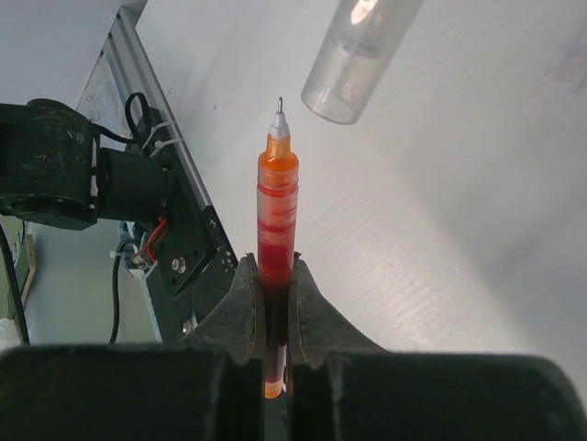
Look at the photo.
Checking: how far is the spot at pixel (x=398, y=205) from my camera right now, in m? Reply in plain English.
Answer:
Seen from the camera, the spot at pixel (x=398, y=205) lies at a depth of 0.219 m.
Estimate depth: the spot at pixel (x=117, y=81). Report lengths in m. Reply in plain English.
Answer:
The spot at pixel (x=117, y=81) is at a depth of 0.502 m.
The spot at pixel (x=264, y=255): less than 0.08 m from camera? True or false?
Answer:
False.
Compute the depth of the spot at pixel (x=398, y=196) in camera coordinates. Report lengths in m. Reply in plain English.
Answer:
The estimated depth of the spot at pixel (x=398, y=196) from the camera is 0.220 m.
